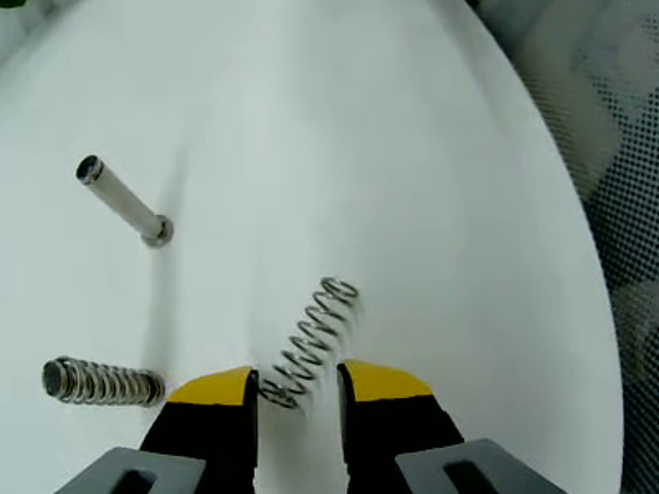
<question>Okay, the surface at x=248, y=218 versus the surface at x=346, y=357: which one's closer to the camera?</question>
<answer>The closer one is the surface at x=346, y=357.</answer>
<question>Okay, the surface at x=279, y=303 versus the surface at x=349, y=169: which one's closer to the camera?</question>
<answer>The closer one is the surface at x=279, y=303.</answer>
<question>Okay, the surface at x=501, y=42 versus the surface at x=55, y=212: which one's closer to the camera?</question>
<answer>The closer one is the surface at x=55, y=212.</answer>
